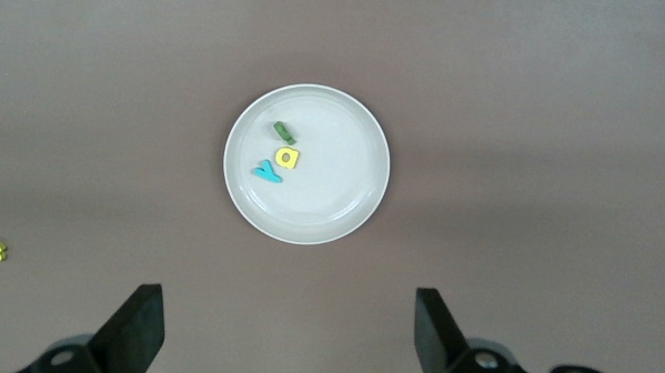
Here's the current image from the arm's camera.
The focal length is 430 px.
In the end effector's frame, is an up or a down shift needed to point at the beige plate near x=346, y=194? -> Down.
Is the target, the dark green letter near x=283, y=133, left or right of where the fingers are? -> Left.
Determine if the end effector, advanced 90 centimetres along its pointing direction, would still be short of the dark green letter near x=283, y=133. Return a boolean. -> False
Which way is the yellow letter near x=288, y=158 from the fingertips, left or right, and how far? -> Left by 2.7 centimetres.
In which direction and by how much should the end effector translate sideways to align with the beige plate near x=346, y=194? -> Right by 4.6 centimetres.
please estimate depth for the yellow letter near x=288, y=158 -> ~53.0 centimetres.
